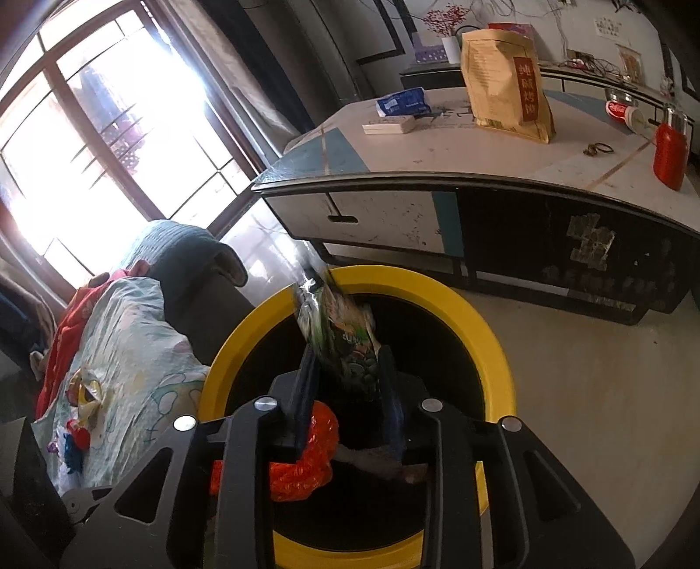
[INFO] the spot at pixel [380, 301] z-depth (centimeters): 25.5
[INFO] the spot at pixel [360, 219] or the spot at pixel [152, 344] nearer camera: spot at pixel [152, 344]
[INFO] measured distance the spot at pixel [236, 221] to the spot at pixel [471, 153] (centimeters): 183.5
